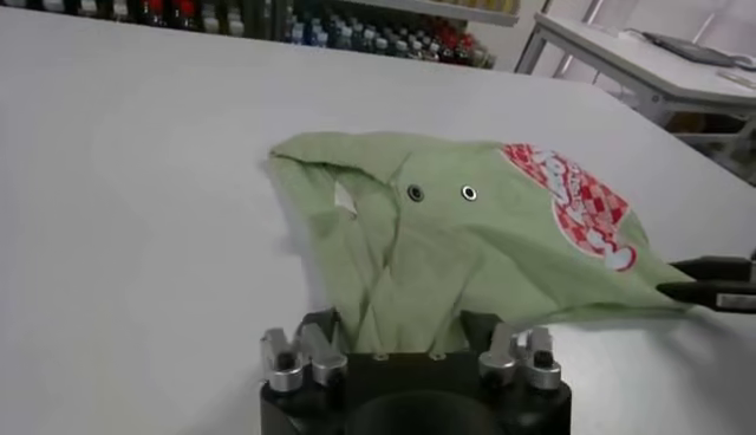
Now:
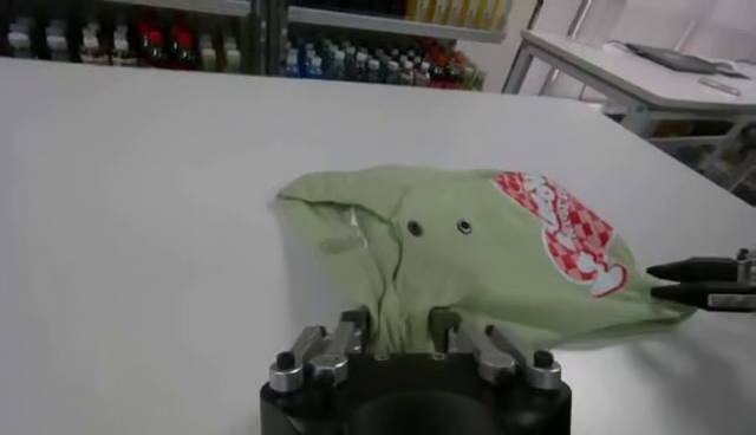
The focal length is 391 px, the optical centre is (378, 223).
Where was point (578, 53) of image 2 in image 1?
[593, 39]
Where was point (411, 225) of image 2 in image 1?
[412, 189]
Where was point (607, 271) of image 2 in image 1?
[615, 251]
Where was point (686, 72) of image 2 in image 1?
[704, 64]
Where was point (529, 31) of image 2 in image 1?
[543, 14]
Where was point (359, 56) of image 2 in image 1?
[367, 33]
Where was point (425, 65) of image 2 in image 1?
[435, 46]
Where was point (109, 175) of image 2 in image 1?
[91, 129]
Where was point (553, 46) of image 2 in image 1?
[567, 31]
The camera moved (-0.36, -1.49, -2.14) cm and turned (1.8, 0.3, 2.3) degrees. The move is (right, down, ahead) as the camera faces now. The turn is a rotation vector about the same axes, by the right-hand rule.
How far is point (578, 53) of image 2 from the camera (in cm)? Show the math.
In image 1: (593, 39)
Lens distortion: small
With the camera's turn undone = (593, 39) rotated by (-1.8, -0.3, -2.3) degrees = (580, 46)
Disparity in y = 46 - 53 = -7 px, too small to triangulate
Estimated depth ≈ 125.6 cm
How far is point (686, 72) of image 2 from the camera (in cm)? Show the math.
In image 1: (704, 64)
Lens distortion: small
With the camera's turn undone = (704, 64) rotated by (-1.8, -0.3, -2.3) degrees = (690, 66)
Disparity in y = 66 - 72 = -6 px, too small to triangulate
Estimated depth ≈ 149.0 cm
